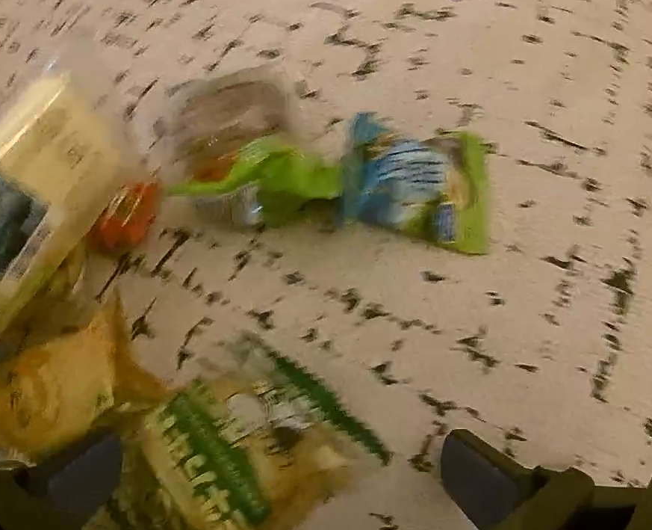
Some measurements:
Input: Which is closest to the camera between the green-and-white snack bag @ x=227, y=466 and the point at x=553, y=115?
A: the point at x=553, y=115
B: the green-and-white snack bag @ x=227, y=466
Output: B: the green-and-white snack bag @ x=227, y=466
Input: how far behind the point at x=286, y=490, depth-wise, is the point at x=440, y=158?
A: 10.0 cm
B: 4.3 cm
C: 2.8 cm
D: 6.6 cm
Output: B: 4.3 cm
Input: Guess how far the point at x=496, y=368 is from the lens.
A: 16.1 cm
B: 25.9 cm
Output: A: 16.1 cm
